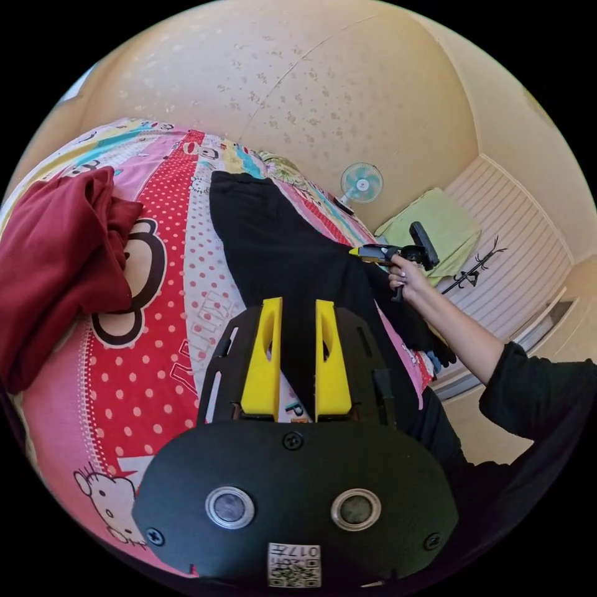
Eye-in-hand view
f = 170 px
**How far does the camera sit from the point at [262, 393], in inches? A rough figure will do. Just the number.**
3

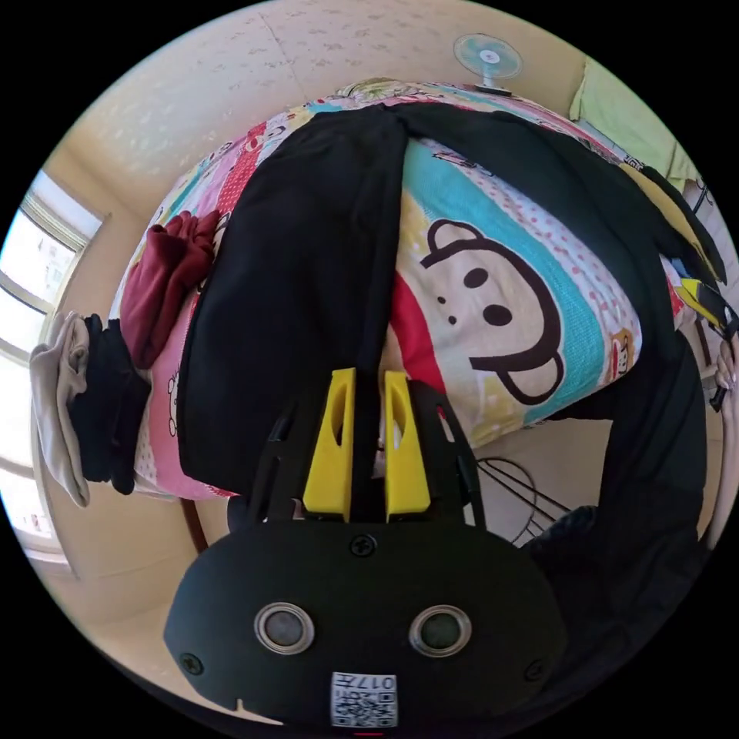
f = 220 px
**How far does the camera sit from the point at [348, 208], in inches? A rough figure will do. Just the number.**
7

